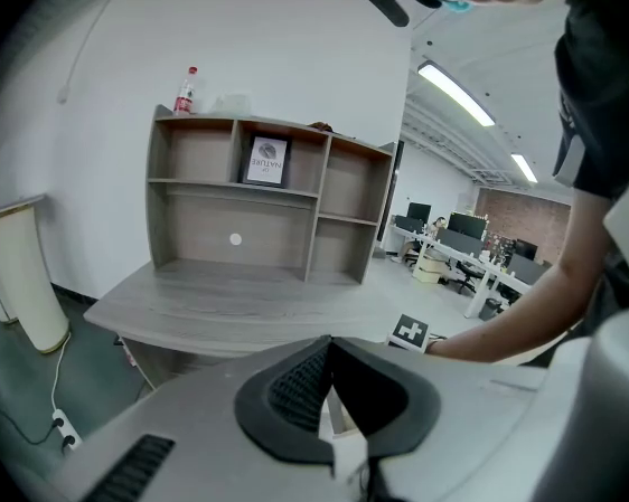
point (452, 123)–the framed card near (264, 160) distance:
337.7 cm
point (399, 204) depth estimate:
349.5 cm
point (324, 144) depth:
56.7 cm
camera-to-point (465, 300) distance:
216.3 cm
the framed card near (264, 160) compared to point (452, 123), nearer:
the framed card near (264, 160)
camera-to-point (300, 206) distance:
70.8 cm
